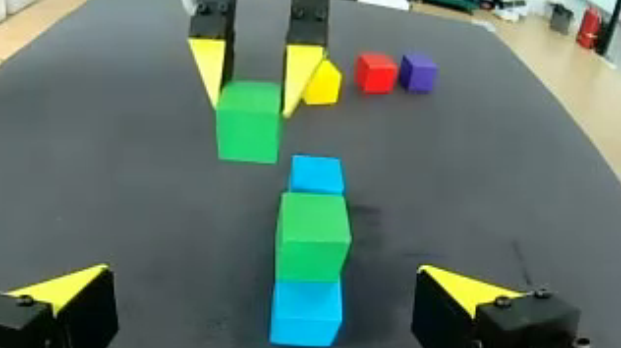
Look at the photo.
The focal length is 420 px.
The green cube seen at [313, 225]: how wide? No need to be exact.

The green cube seen at [313, 225]: about 3 cm.

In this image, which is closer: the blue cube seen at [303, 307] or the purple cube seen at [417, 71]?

The blue cube is nearer.

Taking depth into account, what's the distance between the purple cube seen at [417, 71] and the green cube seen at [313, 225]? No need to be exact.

About 29 cm, straight-line.

